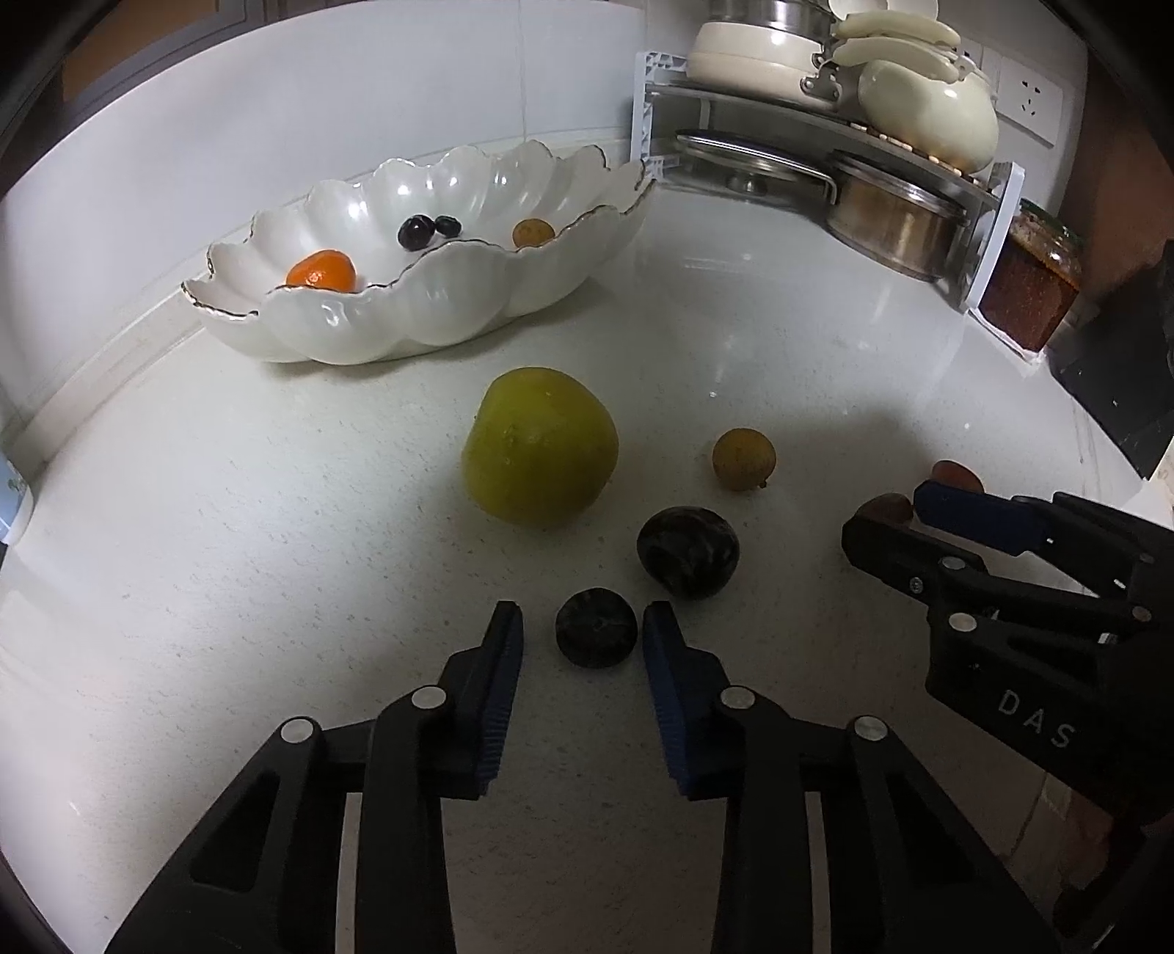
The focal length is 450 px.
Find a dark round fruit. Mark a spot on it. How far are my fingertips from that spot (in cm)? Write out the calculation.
Where the fingertips would meet: at (581, 615), depth ≈ 13.1 cm
Dark round fruit: at (687, 548), depth ≈ 11.9 cm
Forward = object depth − fingertip depth = 11.9 − 13.1 = -1.2 cm
Right of the fingertips ≈ 2.8 cm
Down from the fingertips ≈ -2.1 cm
Distance = √(forward² + right² + down²) = √((-1.2)² + 2.8² + (-2.1)²) = 3.7 cm
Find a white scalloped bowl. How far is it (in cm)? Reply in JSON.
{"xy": [430, 299], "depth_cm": 14.6}
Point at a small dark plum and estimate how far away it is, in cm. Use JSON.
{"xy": [417, 230], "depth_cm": 25.9}
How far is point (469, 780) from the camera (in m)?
0.062
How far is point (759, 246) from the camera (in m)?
0.307
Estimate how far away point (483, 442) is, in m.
0.118
